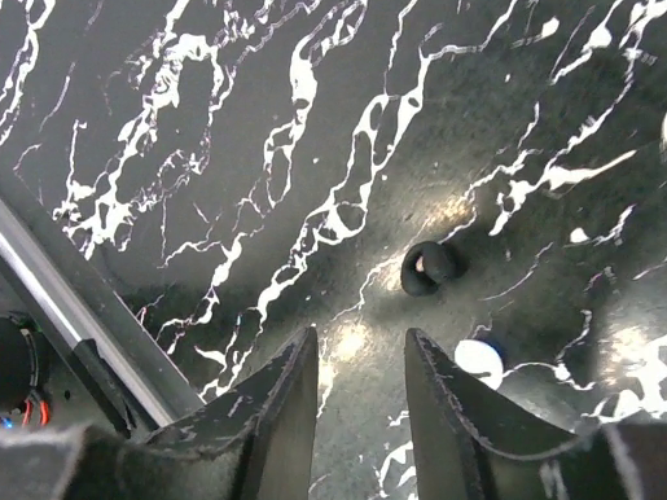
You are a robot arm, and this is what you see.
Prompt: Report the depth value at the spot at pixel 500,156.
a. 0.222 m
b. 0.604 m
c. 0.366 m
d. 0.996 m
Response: a.

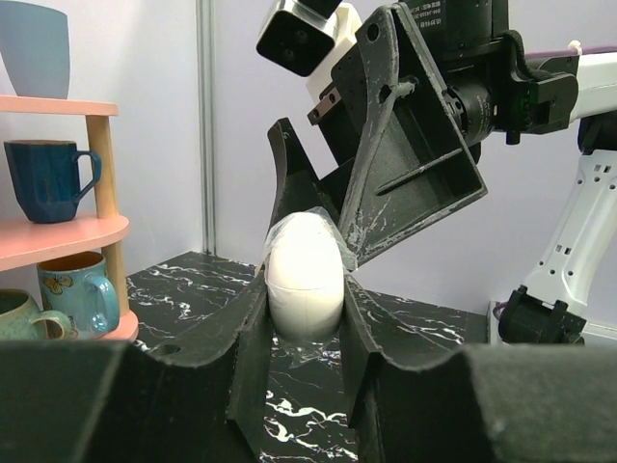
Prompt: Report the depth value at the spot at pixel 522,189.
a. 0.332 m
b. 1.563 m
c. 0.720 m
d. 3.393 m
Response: c.

